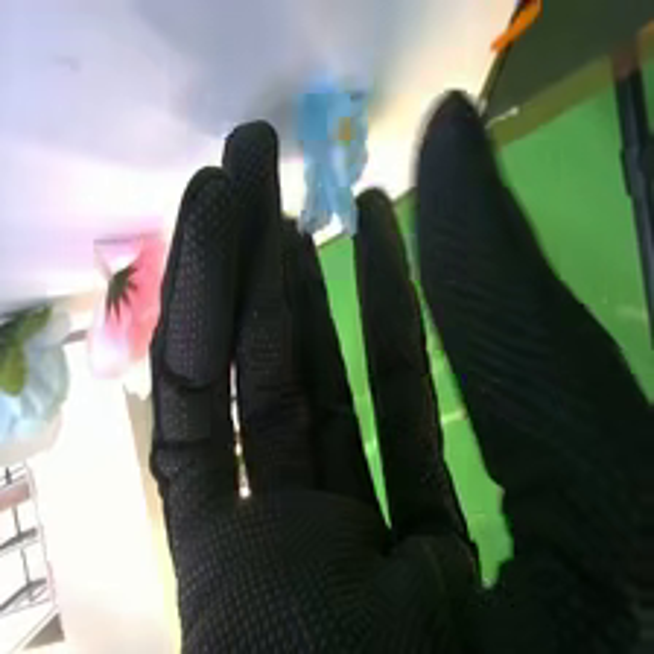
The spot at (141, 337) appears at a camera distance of 15.7 cm.
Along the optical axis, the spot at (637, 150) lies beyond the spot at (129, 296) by 19.4 cm.
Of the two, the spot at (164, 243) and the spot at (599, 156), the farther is the spot at (599, 156).
